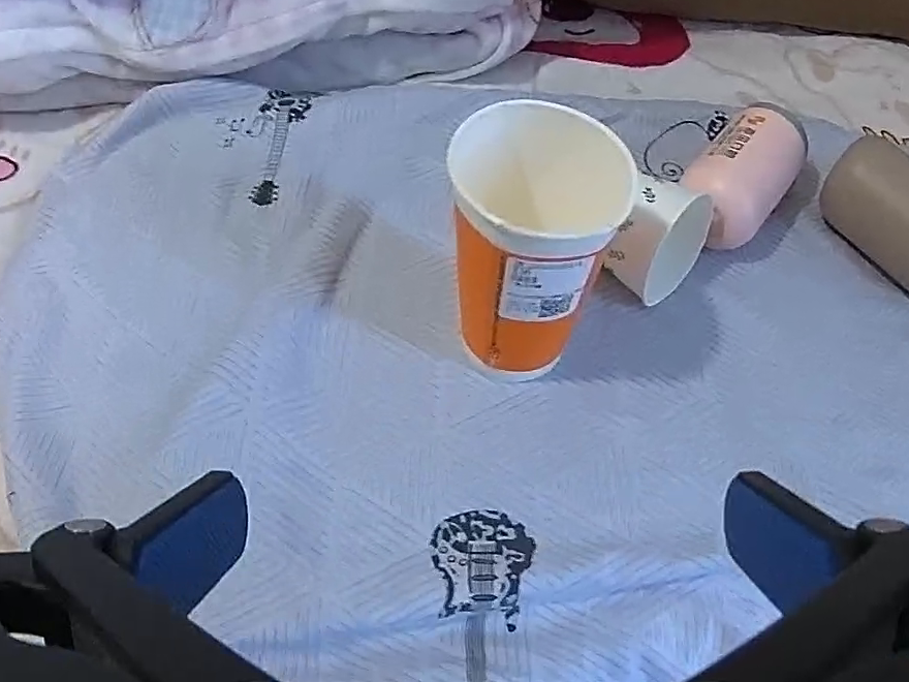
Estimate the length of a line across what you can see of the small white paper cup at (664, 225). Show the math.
True size ~ 6.8 cm
Edges: (635, 295), (681, 186)
Size in pixels = sqrt((681 - 635)**2 + (295 - 186)**2) = 118 px
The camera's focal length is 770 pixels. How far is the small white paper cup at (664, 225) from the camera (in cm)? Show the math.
Depth = focal length * true size / size in pixels = 770 * 6.8 / 118 = 44.4 cm
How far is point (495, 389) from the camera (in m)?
0.421
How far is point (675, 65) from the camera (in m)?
0.662
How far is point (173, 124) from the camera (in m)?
0.533
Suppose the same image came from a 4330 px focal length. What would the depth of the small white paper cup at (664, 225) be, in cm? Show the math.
Depth = focal length * true size / size in pixels = 4330 * 6.8 / 118 = 249.5 cm
